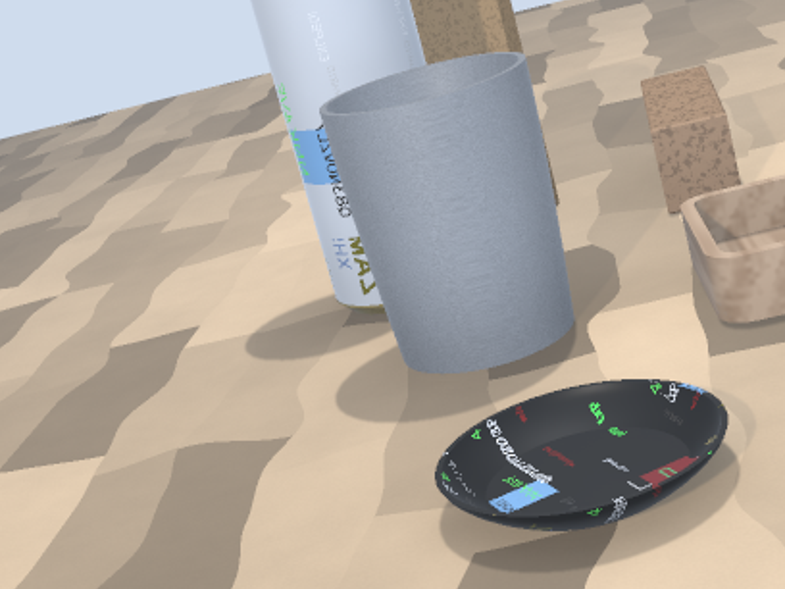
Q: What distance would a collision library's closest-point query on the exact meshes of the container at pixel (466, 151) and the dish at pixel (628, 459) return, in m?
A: 0.057
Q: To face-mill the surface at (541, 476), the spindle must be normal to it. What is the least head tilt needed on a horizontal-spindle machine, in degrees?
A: 90
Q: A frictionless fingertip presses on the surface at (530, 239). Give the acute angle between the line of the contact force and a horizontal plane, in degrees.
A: 3
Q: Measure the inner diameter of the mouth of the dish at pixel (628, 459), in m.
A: 0.067
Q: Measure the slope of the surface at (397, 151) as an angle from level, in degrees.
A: 89
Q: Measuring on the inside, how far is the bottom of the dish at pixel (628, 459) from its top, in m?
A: 0.008
